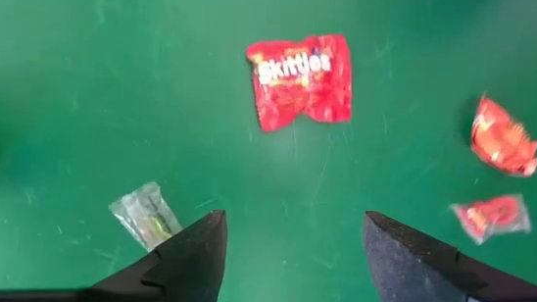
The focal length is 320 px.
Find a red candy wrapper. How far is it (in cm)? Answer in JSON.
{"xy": [302, 71], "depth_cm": 24.5}
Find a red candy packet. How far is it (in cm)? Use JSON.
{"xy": [496, 216], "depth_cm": 27.8}
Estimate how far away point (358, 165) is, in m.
0.27
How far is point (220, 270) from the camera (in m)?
0.10
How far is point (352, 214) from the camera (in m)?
0.27
